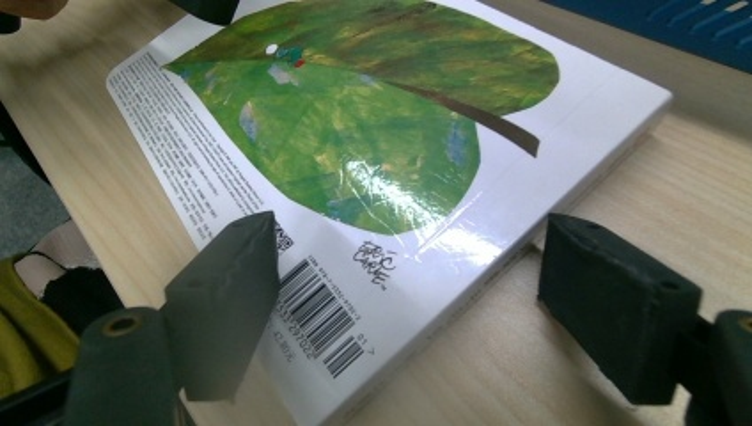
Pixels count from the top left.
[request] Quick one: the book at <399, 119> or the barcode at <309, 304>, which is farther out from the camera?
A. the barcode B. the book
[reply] B
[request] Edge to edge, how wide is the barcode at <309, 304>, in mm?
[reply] 11 mm
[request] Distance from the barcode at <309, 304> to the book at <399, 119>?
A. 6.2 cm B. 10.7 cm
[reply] A
